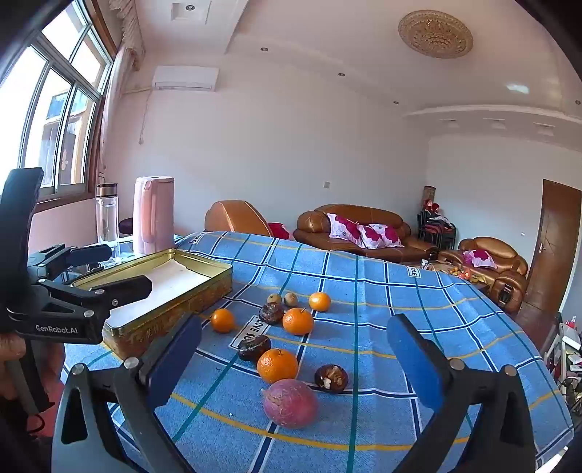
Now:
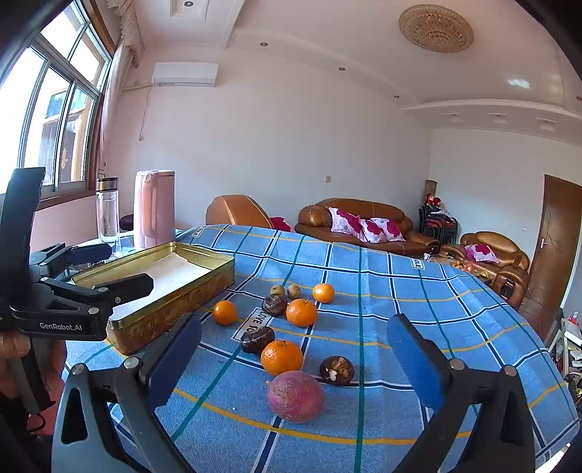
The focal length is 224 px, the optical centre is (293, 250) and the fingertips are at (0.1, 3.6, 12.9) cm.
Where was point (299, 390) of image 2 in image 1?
[293, 397]
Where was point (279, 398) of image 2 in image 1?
[274, 406]
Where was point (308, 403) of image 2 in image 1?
[302, 410]
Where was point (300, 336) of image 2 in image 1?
[296, 344]
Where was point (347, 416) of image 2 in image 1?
[340, 423]
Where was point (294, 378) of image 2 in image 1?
[289, 386]
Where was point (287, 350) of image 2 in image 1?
[282, 358]
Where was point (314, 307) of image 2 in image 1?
[310, 316]
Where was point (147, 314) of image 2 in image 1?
[146, 322]
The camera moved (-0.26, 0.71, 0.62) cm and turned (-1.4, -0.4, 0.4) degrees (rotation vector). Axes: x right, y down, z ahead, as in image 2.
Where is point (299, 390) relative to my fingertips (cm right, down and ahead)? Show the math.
In image 1: (293, 397)
Lens distortion: too large to triangulate
Depth ≈ 15.9 cm
Right of the camera ≈ 0.5 cm
Down from the camera ≈ 11.5 cm
Offset = (right, down, depth) - fingertips = (0.5, 11.5, 15.9) - (0.1, 3.6, 12.9) = (0.4, 7.9, 3.0) cm
Would closing now pinch that exact spot? no
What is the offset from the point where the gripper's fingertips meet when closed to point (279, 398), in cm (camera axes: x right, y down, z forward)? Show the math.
In image 1: (274, 406)
Lens distortion: too large to triangulate
Depth ≈ 15.6 cm
Right of the camera ≈ -1.2 cm
Down from the camera ≈ 12.3 cm
Offset = (right, down, depth) - fingertips = (-1.2, 12.3, 15.6) - (0.1, 3.6, 12.9) = (-1.3, 8.7, 2.7) cm
Would closing now pinch that exact spot? no
